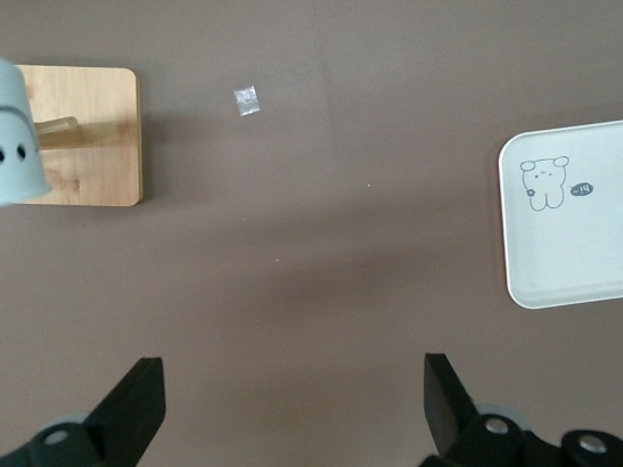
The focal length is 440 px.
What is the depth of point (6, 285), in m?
0.541
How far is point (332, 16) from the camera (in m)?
0.501
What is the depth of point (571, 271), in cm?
54.6
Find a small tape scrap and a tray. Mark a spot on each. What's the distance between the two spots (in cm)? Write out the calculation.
Small tape scrap: pixel (246, 97), depth ≈ 51.2 cm
Tray: pixel (592, 194), depth ≈ 53.3 cm
Gap in the image plane ≈ 43.2 cm
Depth gap = 53.3 - 51.2 = 2.1 cm
Straight-line distance = √(gap in the image plane² + depth gap²) = √(43.2² + 2.1²) = 43.3 cm
